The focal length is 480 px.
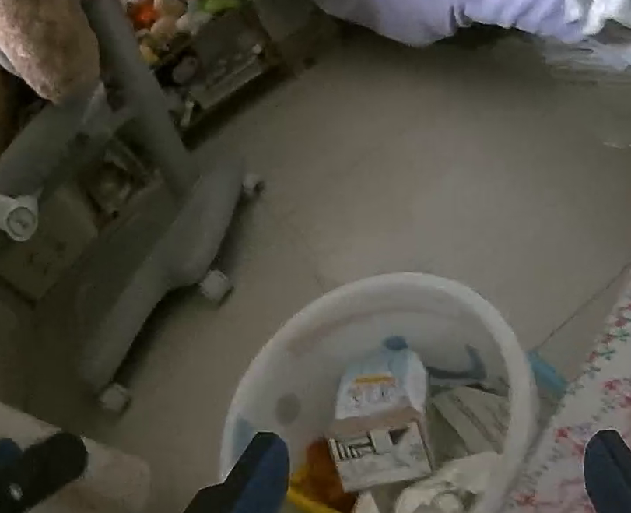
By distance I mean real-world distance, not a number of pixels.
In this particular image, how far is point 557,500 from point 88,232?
64.98 inches

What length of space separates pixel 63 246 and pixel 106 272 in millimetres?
580

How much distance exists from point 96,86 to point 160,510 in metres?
0.720

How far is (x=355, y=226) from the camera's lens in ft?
2.756

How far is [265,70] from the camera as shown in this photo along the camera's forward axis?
156.0 cm

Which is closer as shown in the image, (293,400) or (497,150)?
(293,400)

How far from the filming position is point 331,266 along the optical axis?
2.640 feet

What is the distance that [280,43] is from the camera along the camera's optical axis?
1530mm

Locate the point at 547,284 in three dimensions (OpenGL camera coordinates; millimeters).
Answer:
(294, -33, -562)

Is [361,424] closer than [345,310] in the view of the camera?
Yes

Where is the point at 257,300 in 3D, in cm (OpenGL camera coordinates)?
(-10.5, -7.5, -85.4)

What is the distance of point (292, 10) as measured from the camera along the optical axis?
151.4cm

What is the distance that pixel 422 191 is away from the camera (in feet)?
2.661

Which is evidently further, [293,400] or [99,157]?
[99,157]

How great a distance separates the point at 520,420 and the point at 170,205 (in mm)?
986

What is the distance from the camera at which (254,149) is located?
4.256 feet

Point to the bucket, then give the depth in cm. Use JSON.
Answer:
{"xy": [280, 358], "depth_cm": 30.7}

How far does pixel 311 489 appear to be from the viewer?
27.1cm
